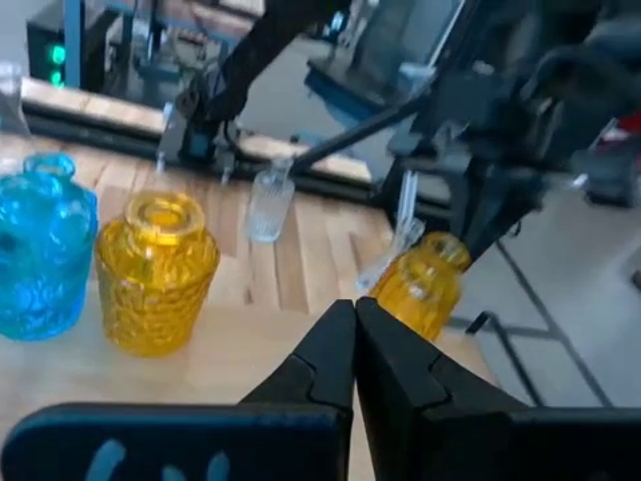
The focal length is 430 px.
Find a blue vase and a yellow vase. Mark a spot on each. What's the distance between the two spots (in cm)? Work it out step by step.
Blue vase: at (26, 225), depth ≈ 23.5 cm
Yellow vase: at (156, 246), depth ≈ 25.2 cm
Gap in the image plane ≈ 6.7 cm
Depth gap = 25.2 − 23.5 = 1.7 cm
Distance = √(gap in the image plane² + depth gap²) = √(6.7² + 1.7²) = 6.9 cm
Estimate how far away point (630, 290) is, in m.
2.84
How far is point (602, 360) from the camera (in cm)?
215.7
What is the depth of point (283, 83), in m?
2.97
